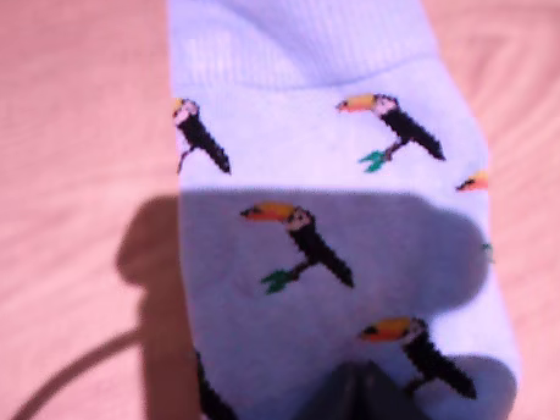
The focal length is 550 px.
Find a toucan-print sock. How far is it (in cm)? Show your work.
Location: (336, 244)
Opposite edges: (181, 233), (487, 193)
Apparent size = sqrt((487 - 181)^2 + (233 - 193)^2) = 309 px
True size ≈ 7.9 cm
Distance = focal length * true size / apparent size = 550 * 7.9 / 309 = 14.1 cm
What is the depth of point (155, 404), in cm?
13.8
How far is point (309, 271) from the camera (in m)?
0.14
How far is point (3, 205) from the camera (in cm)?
15.2
